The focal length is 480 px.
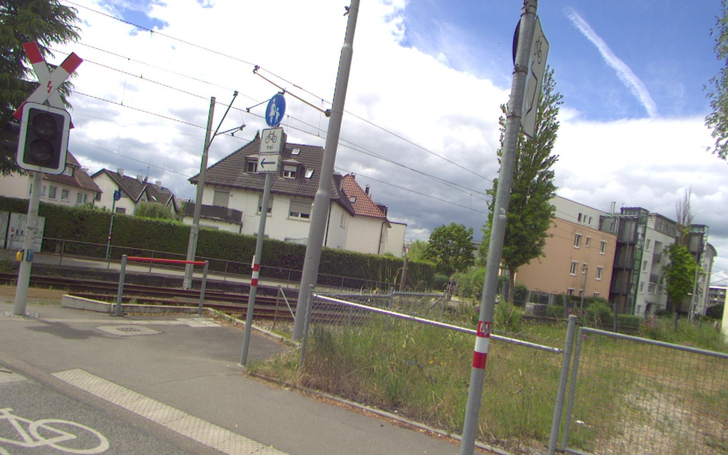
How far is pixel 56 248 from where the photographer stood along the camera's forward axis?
19468 millimetres

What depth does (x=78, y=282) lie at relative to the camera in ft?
49.2

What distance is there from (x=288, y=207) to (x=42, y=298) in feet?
89.0

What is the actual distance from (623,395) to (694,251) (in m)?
73.4

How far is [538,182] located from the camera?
3862cm

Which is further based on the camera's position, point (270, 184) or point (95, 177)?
point (95, 177)

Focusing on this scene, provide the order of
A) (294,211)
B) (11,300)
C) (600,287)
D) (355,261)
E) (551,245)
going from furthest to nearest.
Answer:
(600,287), (551,245), (294,211), (355,261), (11,300)

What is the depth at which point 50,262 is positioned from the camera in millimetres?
17020

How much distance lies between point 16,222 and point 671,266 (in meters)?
71.5

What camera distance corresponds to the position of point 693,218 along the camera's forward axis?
63935 millimetres

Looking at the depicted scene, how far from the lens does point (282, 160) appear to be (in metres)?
6.01

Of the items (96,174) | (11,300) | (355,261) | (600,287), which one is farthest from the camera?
(96,174)

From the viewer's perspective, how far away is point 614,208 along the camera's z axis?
65.3 metres

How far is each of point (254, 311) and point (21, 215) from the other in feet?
35.4

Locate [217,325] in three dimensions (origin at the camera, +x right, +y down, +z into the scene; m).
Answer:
(-2.73, 1.75, 8.71)

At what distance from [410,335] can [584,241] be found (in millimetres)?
48536

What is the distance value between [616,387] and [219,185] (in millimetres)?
34579

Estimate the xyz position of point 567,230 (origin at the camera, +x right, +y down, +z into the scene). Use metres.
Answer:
(19.92, 0.36, 47.35)

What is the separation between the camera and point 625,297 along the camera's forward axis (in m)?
53.1

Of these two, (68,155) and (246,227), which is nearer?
(68,155)

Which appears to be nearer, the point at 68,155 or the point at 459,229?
the point at 68,155

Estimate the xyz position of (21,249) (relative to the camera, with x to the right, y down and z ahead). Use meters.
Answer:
(-13.42, 0.81, 18.41)

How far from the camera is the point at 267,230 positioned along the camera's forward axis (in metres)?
37.5
